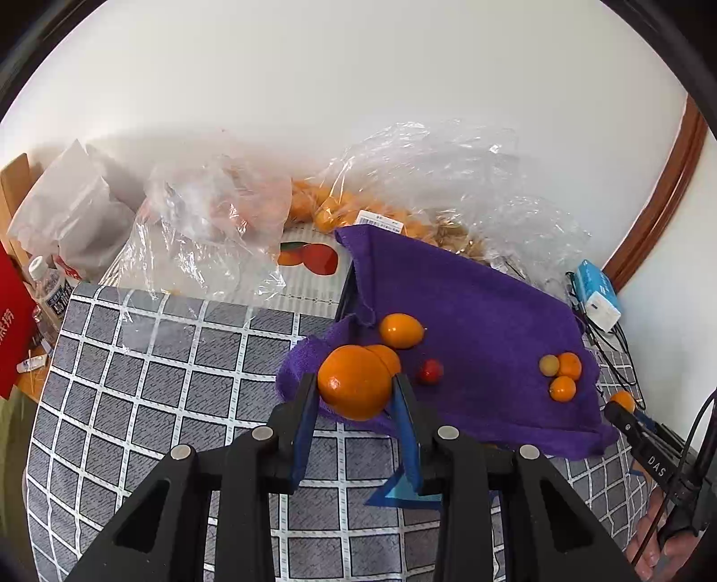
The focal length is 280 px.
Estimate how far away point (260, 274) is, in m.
0.23
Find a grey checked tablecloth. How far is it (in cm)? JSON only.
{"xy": [157, 394], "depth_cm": 17.0}
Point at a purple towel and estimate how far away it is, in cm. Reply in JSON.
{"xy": [471, 314], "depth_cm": 30.1}
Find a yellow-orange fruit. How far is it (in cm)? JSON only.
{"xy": [400, 330], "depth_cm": 23.2}
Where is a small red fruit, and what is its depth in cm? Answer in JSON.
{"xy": [430, 370], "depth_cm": 22.1}
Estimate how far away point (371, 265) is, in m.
0.28
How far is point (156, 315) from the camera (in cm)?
20.0
